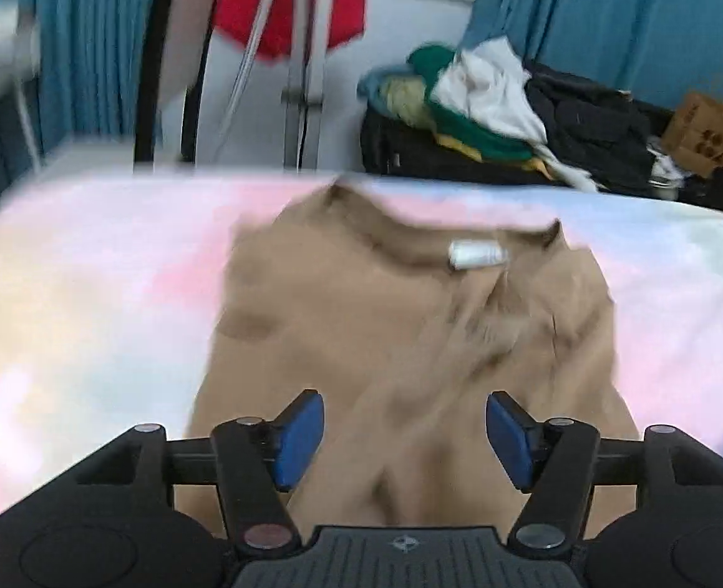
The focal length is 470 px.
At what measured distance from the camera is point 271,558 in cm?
6.0

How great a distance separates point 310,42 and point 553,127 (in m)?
0.604

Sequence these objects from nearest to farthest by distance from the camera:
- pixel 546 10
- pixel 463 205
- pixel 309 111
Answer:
pixel 463 205
pixel 309 111
pixel 546 10

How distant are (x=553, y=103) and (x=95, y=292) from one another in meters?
1.111

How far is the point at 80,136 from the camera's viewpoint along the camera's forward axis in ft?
4.721

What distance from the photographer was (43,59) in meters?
1.235

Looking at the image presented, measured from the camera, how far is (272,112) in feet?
4.491

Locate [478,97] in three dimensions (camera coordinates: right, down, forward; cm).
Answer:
(26.9, -46.7, 100.6)

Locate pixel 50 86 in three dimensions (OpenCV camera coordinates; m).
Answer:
(-1.177, -0.744, 1.302)

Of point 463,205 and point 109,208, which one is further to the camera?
point 463,205

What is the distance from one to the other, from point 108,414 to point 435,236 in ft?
0.846

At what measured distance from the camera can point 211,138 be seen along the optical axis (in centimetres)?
142.2

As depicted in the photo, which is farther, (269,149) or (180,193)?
(269,149)

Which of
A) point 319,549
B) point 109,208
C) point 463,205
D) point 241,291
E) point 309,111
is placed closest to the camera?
point 319,549

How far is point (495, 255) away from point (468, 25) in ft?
4.247

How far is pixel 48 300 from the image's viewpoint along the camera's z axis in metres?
0.276

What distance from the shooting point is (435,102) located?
3.435 ft

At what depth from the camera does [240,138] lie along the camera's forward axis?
1435mm

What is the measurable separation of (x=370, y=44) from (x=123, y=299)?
1351 mm

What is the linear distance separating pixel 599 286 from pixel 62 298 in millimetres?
395

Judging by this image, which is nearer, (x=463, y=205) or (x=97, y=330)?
(x=97, y=330)

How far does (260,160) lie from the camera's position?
1491 millimetres

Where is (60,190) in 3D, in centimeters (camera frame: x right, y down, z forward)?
(-29.3, -9.7, 37.2)
